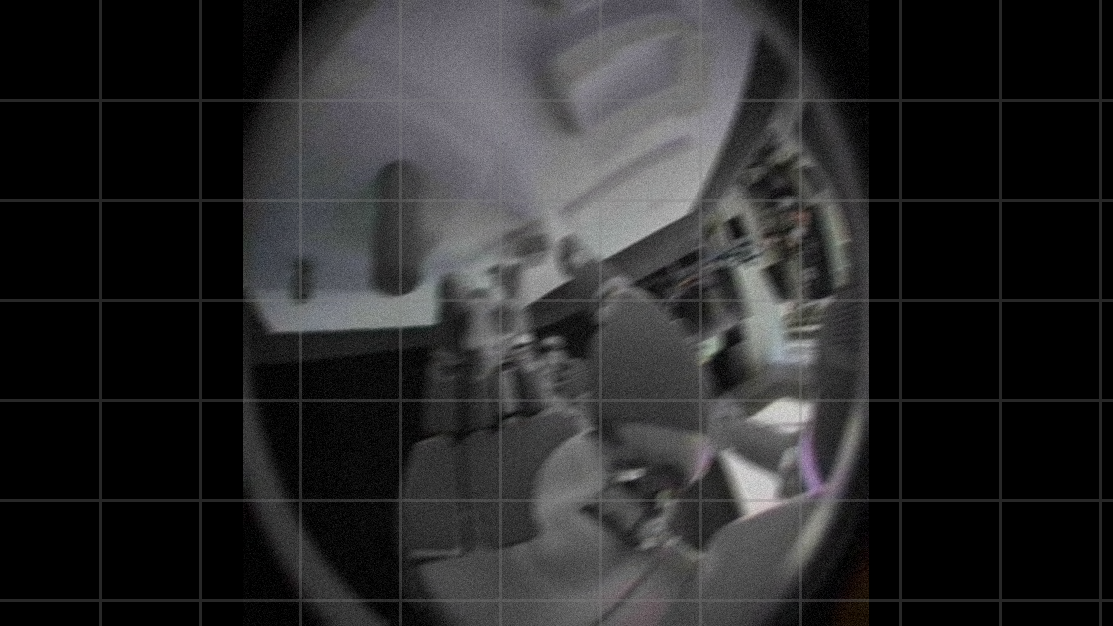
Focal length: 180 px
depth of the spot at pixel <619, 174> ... 11 cm.
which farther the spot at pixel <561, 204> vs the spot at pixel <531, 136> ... The spot at pixel <561, 204>.
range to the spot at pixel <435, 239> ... 9 cm.
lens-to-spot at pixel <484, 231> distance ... 12 cm.
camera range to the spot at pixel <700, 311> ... 94 cm.
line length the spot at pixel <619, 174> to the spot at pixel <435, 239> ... 13 cm.
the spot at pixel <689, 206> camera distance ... 18 cm.
